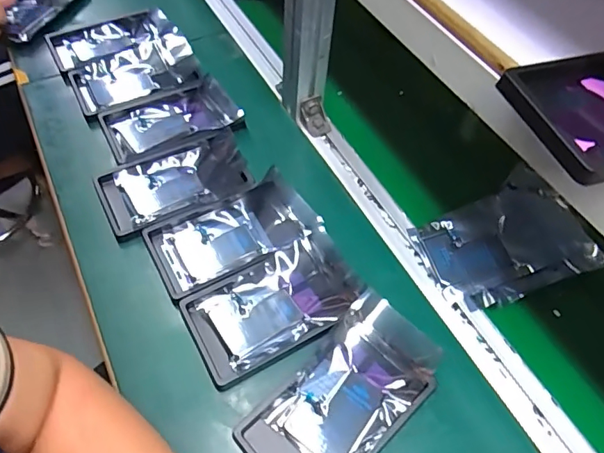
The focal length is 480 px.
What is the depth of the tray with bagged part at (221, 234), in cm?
49.4
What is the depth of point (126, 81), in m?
0.617
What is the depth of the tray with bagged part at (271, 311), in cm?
45.2
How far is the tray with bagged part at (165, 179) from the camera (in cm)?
52.9
